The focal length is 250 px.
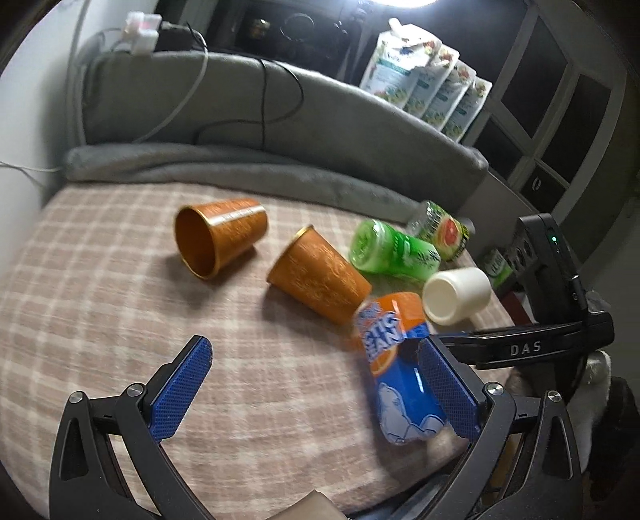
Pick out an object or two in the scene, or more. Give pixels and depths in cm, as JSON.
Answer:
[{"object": "grey rolled blanket", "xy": [240, 168], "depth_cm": 33.1}, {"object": "checked blanket", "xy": [120, 320], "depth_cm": 16.0}, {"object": "grey headboard", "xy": [320, 108], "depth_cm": 32.3}]

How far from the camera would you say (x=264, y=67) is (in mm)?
262

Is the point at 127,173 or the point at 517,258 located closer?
the point at 517,258

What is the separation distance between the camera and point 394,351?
178 millimetres

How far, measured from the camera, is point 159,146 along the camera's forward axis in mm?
284

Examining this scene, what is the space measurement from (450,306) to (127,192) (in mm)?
460

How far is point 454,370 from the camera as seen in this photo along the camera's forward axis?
77mm

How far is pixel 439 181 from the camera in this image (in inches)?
18.22

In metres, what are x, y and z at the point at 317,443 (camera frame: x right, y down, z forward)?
(0.001, 0.140, 0.156)

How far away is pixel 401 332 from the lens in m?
0.19

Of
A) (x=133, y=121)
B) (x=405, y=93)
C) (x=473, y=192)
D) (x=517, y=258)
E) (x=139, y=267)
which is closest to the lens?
(x=517, y=258)

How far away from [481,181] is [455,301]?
401 mm

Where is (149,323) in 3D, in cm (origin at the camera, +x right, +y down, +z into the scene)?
(-14.2, 5.0, 17.2)

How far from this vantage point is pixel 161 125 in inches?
11.02

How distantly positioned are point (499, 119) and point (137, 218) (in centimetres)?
183.6

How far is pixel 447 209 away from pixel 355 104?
349 millimetres

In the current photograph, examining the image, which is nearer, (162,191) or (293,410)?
(293,410)

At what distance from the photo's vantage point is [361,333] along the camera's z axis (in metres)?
0.21
